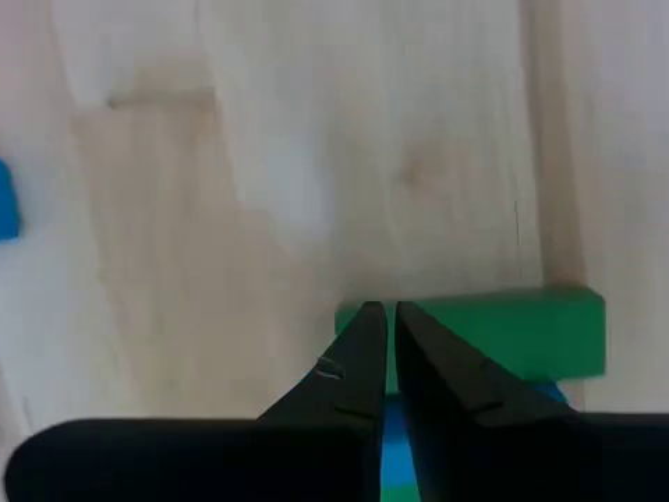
Input: What's the camera's distance to the spot at pixel (x=213, y=137)?
Output: around 13.5 centimetres
Input: What's the range from the camera to the spot at pixel (x=659, y=240)?
Output: around 12.7 centimetres
Input: How far from the camera would you say the spot at pixel (x=286, y=29) is?
Output: around 12.8 centimetres
Input: How far from the camera would you say the spot at pixel (x=523, y=250) is?
Output: around 13.1 centimetres
Input: Checking: how far is the spot at pixel (x=110, y=28) from my camera right now?
Output: around 13.3 centimetres
